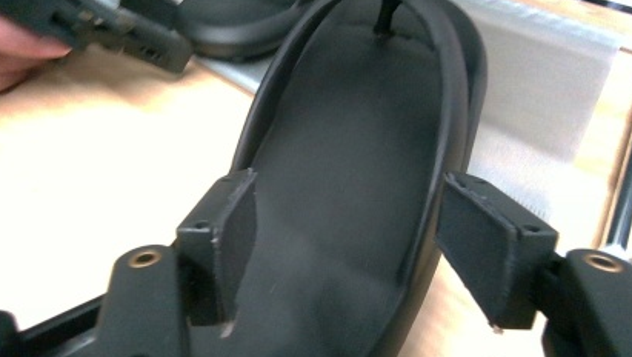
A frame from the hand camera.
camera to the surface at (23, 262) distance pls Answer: 15 cm
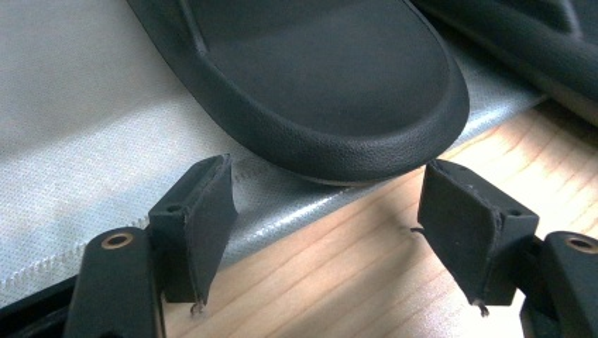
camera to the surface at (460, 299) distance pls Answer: 10 cm
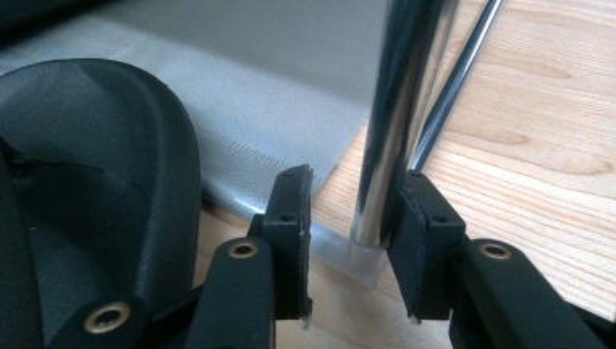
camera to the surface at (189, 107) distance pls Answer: 17 cm
